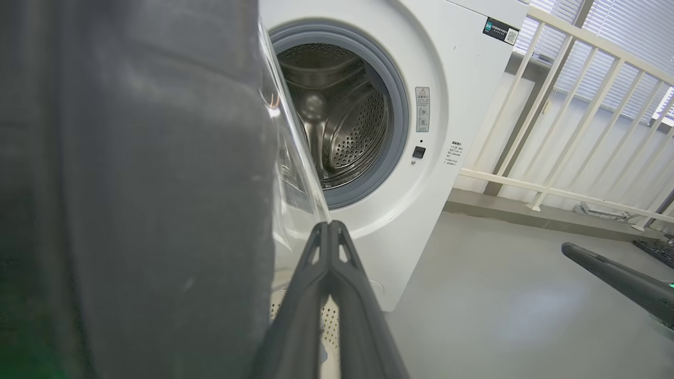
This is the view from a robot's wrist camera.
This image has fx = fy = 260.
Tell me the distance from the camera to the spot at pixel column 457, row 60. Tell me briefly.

Depth: 0.414 m.

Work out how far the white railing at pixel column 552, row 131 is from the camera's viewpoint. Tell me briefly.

It's about 1.205 m away.

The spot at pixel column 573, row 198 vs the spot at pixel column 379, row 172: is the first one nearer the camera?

No

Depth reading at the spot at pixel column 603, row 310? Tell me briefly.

It's roughly 0.882 m from the lens.

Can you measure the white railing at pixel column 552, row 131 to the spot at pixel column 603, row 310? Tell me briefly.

They're about 0.769 m apart.

